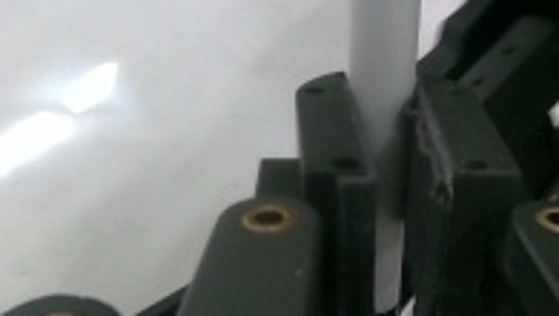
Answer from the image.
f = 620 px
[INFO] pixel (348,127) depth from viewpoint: 97 millimeters
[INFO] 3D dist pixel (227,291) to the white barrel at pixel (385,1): 55 millimeters
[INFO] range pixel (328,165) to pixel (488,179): 22 millimeters
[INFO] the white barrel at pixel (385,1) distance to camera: 99 millimeters
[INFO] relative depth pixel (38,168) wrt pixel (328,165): 110 millimeters
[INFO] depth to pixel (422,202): 98 millimeters
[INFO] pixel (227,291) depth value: 67 millimeters
